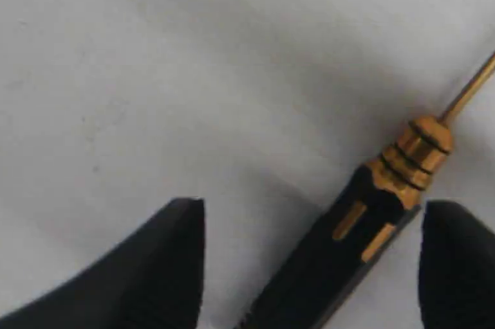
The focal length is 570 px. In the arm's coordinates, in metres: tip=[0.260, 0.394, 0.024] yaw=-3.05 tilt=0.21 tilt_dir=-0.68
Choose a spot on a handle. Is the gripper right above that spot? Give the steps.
Handle: pixel (340, 255)
Going straight down, the gripper lands at: (330, 186)
Error right in the image ≈ 0.005 m
Error up in the image ≈ -0.012 m
Image right, in the arm's axes = (cos(yaw), sin(yaw)) = (cos(-3.05), sin(-3.05)) = (-0.996, -0.091)
Image up, in the arm's axes = (-sin(yaw), cos(yaw)) = (0.091, -0.996)
Move = error right × image right + error up × image up = 0.005 × (-0.996, -0.091) + (-0.012) × (0.091, -0.996) = (-0.006, 0.011) m
New position = tip + move = (0.260, 0.394) + (-0.006, 0.011) = (0.254, 0.405) m
Length of the move = √((-0.006)² + 0.011²) = 0.013 m
Lined up (within 0.02 m)? 0.013 < 0.02, so yes
